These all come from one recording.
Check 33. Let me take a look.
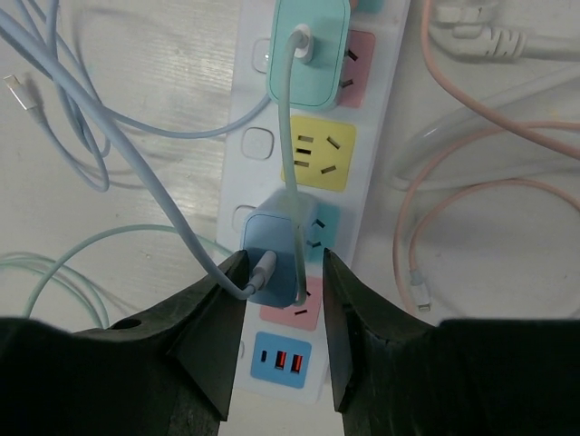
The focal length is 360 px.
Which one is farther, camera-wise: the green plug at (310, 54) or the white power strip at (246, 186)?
The white power strip.

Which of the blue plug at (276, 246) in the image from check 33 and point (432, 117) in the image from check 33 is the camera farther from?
Point (432, 117) in the image from check 33.

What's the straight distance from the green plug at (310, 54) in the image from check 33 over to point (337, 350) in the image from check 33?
9.9 centimeters.

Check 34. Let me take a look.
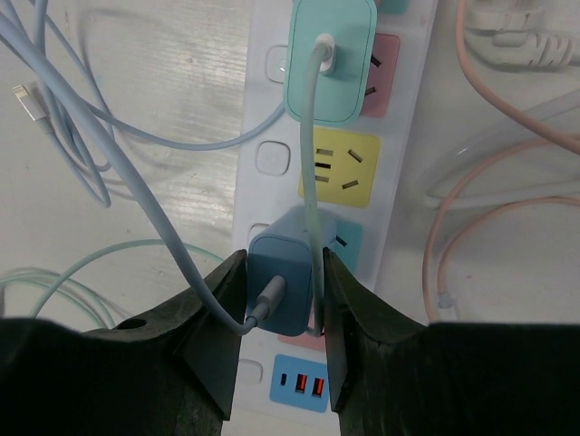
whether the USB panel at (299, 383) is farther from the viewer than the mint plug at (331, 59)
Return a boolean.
True

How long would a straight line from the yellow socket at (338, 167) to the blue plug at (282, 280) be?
6.3 centimeters.

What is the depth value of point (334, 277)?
11.2 centimeters.

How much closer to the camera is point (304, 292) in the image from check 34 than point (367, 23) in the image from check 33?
3.3 centimeters.

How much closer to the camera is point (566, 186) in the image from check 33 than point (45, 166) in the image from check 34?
3.3 centimeters.

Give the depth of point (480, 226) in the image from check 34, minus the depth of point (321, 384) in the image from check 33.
-2.9 centimeters.

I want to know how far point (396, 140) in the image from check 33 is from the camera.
19.9 centimeters.

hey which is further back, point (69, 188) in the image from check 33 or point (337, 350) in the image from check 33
Point (69, 188) in the image from check 33.

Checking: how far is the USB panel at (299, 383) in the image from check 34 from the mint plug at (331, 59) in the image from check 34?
17.0 centimeters.

